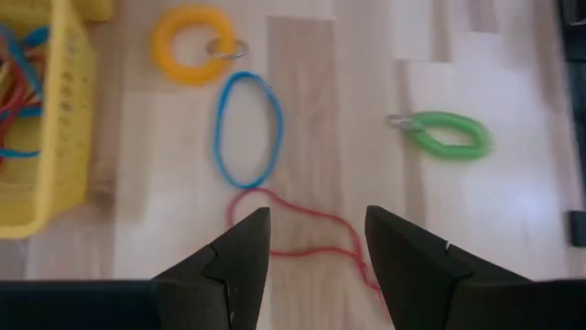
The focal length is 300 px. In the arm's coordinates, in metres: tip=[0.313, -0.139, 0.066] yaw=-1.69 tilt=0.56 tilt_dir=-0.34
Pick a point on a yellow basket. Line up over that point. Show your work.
Yellow basket: pixel (43, 181)
Where the gripper would land: (295, 222)
Gap right in the image: about -0.106 m
Gap up in the image: about 0.014 m
Image right, in the arm's axes = (cos(yaw), sin(yaw)) = (cos(-1.69), sin(-1.69)) = (-0.119, -0.993)
Image up, in the arm's axes = (-sin(yaw), cos(yaw)) = (0.993, -0.119)
Move = gap right * image right + gap up * image up = -0.106 * (-0.119, -0.993) + 0.014 * (0.993, -0.119) = (0.027, 0.104) m
New position = tip + move = (0.313, -0.139) + (0.027, 0.104) = (0.340, -0.035) m
Distance to move = sqrt(0.027^2 + 0.104^2) = 0.107 m
Already lined up (within 0.02 m)? 0.107 >= 0.02, so no
